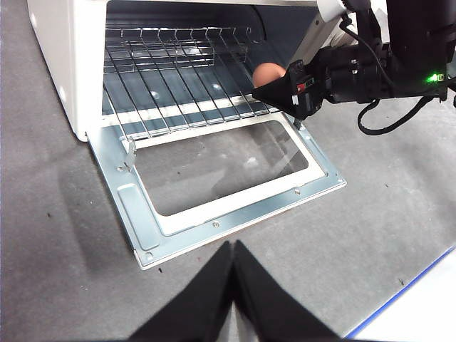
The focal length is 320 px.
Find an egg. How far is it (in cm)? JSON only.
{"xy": [268, 73], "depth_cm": 43.4}
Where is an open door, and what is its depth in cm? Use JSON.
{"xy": [221, 171], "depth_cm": 43.5}
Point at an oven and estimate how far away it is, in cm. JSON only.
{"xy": [63, 63], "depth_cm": 30.5}
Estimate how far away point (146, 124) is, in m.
0.384
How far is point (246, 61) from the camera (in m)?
0.542
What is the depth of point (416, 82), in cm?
30.5
